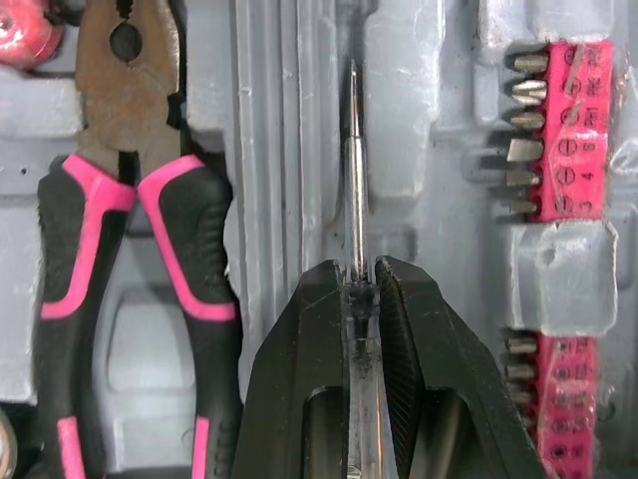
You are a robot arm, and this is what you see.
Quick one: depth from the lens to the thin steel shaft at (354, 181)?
104 mm.
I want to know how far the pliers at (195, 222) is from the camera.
102 mm.
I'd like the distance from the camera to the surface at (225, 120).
102 mm.
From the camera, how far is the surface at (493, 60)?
105 mm.
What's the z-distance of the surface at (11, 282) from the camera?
107 mm.
